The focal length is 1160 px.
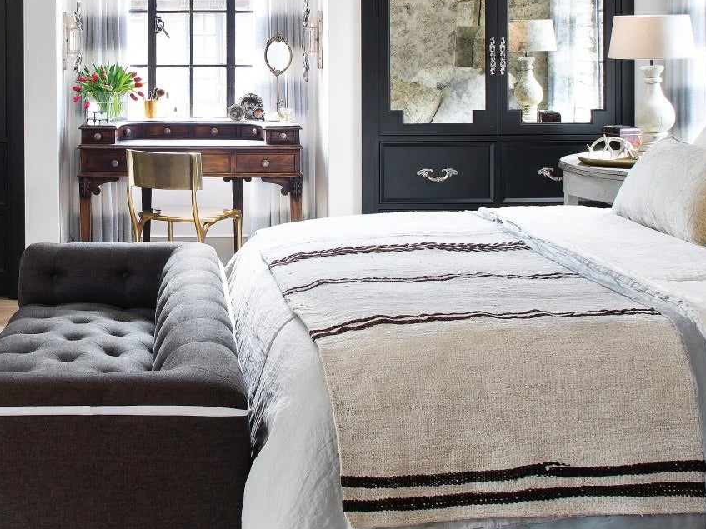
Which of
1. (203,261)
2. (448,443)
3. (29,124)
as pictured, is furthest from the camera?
(29,124)

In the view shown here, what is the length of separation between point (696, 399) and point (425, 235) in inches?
51.0

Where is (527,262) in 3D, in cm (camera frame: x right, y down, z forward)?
(45, -1, 317)

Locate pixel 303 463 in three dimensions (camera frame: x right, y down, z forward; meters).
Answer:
(-0.10, 0.37, 2.24)

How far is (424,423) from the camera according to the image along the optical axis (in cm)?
225

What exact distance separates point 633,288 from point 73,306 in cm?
168

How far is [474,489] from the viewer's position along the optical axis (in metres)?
2.26

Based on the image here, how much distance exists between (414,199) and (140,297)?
8.85 ft

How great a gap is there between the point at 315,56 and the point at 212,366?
186 inches

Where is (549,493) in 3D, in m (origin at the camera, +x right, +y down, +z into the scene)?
(0.36, 0.42, 2.29)

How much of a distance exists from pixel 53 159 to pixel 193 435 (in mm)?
3931

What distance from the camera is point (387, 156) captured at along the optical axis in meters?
6.08

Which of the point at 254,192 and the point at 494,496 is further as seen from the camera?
the point at 254,192

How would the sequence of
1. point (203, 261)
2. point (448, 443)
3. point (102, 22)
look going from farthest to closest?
point (102, 22)
point (203, 261)
point (448, 443)

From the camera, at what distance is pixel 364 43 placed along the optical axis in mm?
5980

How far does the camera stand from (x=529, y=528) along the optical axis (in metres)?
2.33

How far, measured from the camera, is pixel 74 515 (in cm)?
229

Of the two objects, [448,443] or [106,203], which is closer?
[448,443]

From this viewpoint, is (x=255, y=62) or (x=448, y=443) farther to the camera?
(x=255, y=62)

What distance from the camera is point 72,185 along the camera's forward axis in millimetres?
6616

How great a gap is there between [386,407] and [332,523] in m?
0.24

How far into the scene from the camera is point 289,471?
2.24 metres

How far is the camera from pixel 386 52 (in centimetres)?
601
